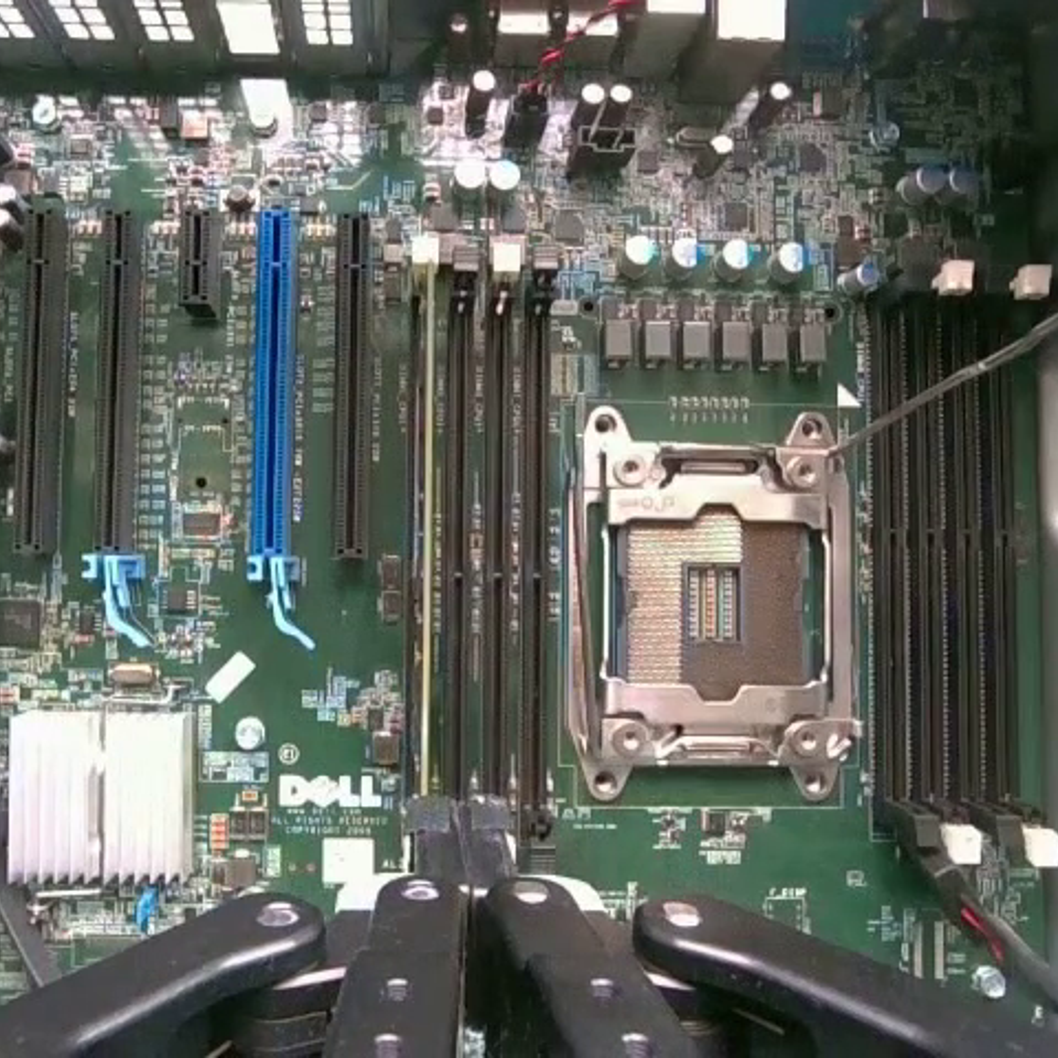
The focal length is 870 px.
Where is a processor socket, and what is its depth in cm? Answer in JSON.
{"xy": [710, 549], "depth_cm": 22.9}
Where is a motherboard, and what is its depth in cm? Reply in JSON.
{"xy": [430, 402], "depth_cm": 22.8}
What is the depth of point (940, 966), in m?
0.228
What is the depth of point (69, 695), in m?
0.228
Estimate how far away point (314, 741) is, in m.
0.228
